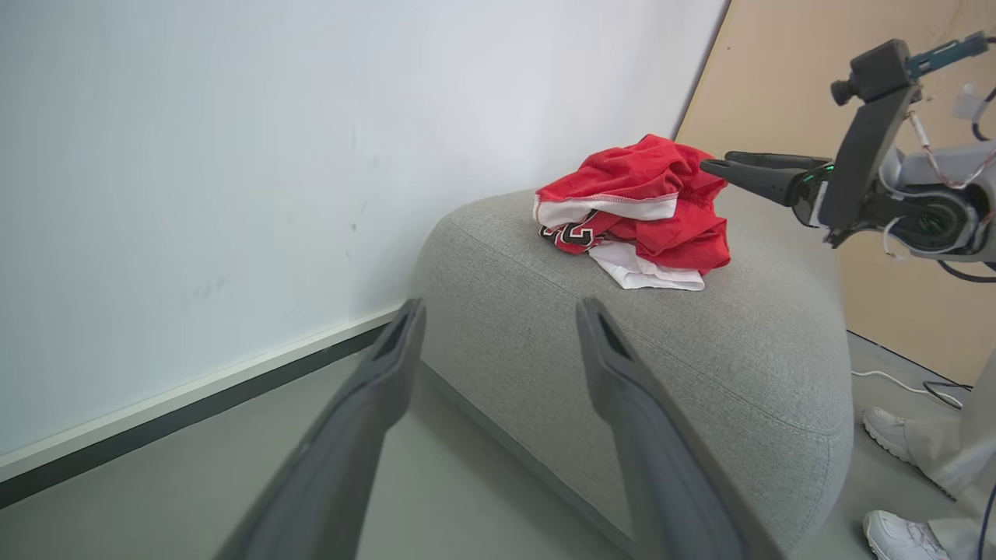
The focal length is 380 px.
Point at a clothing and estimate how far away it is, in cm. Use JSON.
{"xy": [638, 195], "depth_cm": 37.5}
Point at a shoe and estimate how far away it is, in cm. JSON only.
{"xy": [900, 539], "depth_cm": 53.9}
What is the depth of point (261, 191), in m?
0.434
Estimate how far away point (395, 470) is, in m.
0.523
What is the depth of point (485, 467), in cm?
56.0
